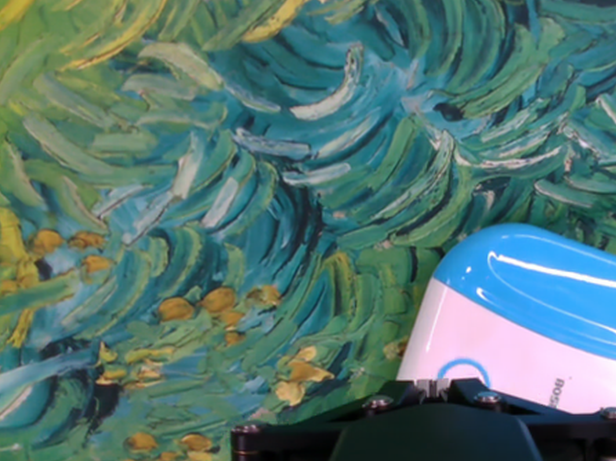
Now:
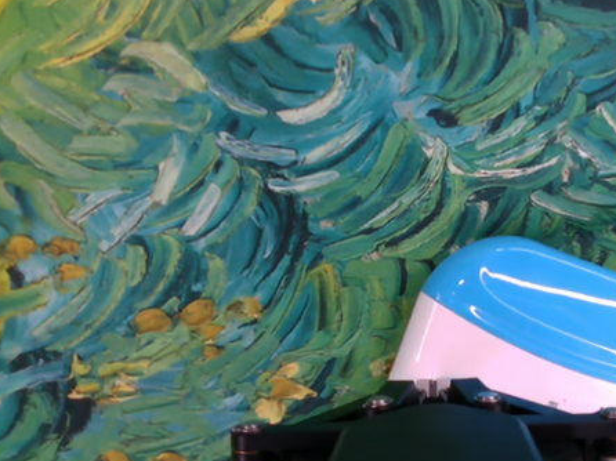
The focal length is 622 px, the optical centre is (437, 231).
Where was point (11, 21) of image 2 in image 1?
[32, 25]
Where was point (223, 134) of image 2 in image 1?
[239, 130]
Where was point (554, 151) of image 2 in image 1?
[556, 141]
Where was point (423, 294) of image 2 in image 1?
[433, 280]
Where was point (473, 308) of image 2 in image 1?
[480, 291]
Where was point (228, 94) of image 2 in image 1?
[243, 92]
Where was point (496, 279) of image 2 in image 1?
[504, 263]
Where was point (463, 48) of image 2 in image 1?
[467, 45]
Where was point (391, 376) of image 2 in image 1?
[404, 358]
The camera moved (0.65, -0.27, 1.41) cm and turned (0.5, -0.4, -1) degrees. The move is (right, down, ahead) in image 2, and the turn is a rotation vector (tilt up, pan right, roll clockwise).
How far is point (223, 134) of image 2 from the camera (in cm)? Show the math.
Match in image 1: (239, 130)
Lens distortion: small
Without the rotation = (239, 130) rotated by (-0.5, 0.4, 1) degrees = (246, 132)
Disparity in x = 246 - 223 = 23 px
Pixels from centre = 246 - 437 = -191 px
Depth = (focal length * move right - pixels from centre * move ahead) / disparity = (622 * 0.65 - (-191) * 1.41) / 23 = (404.3 - (-269.31)) / 23 = 673.61 / 23 = 29.3 cm
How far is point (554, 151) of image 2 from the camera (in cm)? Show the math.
Match in image 1: (556, 141)
Lens distortion: small
Without the rotation = (556, 141) rotated by (-0.5, 0.4, 1) degrees = (562, 149)
Disparity in x = 562 - 554 = 8 px, too small to triangulate
Estimated depth: about 32.7 cm
